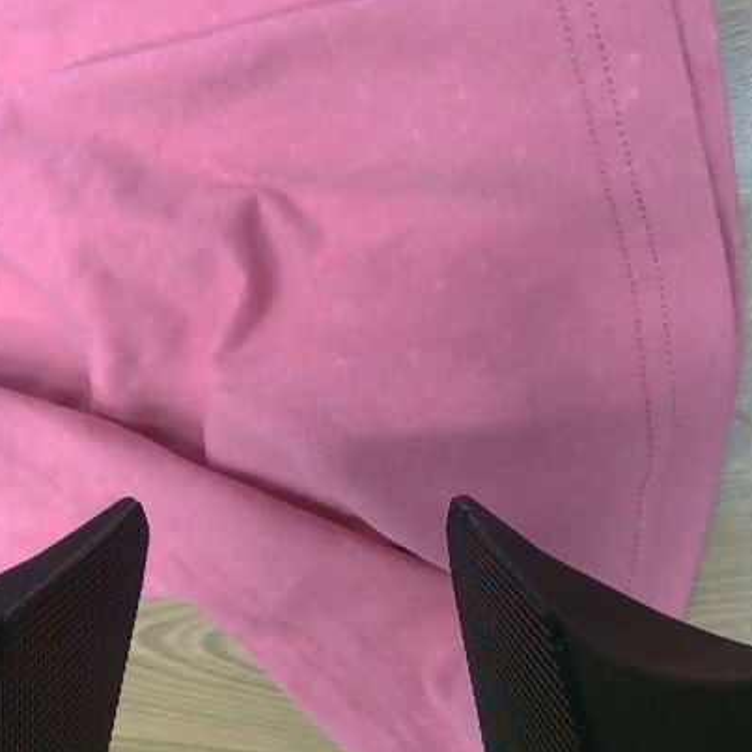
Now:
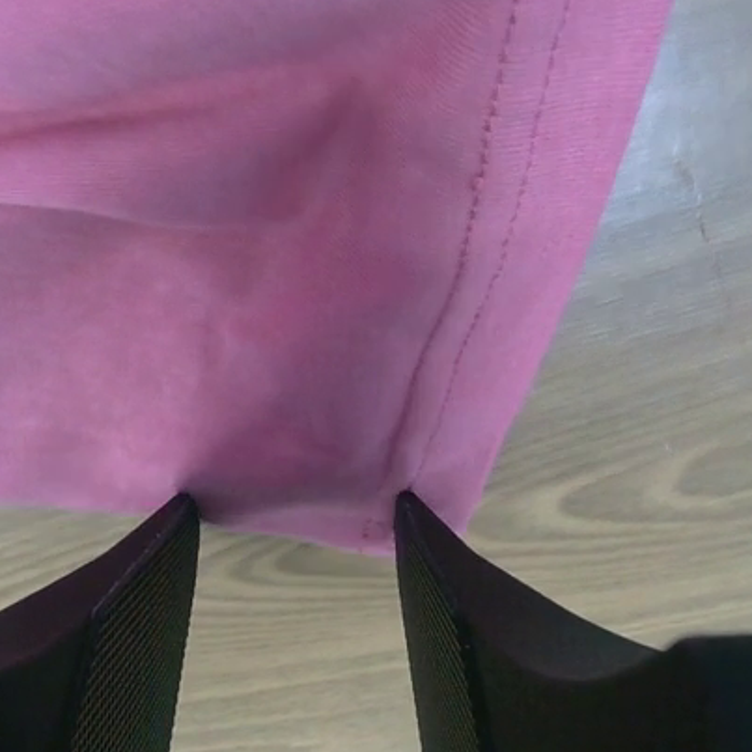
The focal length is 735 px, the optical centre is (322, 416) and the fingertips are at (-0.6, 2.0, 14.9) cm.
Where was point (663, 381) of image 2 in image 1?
[740, 567]
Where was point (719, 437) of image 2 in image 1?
out of view
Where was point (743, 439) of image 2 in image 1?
out of view
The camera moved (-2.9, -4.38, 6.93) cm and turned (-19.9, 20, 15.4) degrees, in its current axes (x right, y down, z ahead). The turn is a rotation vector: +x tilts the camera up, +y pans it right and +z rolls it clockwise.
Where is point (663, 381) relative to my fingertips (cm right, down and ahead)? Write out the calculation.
Same point in image 1: (740, 567)
Lens distortion: small
Without the rotation = (740, 567) rotated by (19.9, -20, -15.4) degrees = (439, 235)
Disparity in x = 439 - 663 = -224 px
Pixels from centre = 439 - 322 = 117 px
Depth = (focal length * move right - pixels from centre * move ahead) / disparity = (735 * (-2.9) - 117 * 6.93) / (-224) = (-2131.5 - 810.81) / (-224) = -2942.31 / (-224) = 13.1 cm
Right of the camera = (x - centre x) * depth / focal length = (663 - 322) * 13.1 / 735 = 6.1 cm
Down from the camera = (y - centre y) * depth / focal length = (381 - 416) * 13.1 / 735 = -0.6 cm
Offset = (right, down, depth) - fingertips = (6.1, -0.6, 13.1) - (-0.6, 2.0, 14.9) = (6.7, -2.6, -1.8) cm
Between the fingers? no
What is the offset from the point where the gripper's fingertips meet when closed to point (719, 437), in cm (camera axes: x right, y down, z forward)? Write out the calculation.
Same point in image 1: out of view, so can't triangulate
Depth by eye: about 14.1 cm
Right of the camera = (x - centre x) * depth / focal length = (719 - 322) * 14.1 / 735 = 7.6 cm
Down from the camera = (y - centre y) * depth / focal length = (437 - 416) * 14.1 / 735 = 0.4 cm
Offset = (right, down, depth) - fingertips = (7.6, 0.4, 14.1) - (-0.6, 2.0, 14.9) = (8.2, -1.6, -0.8) cm
Between the fingers? no
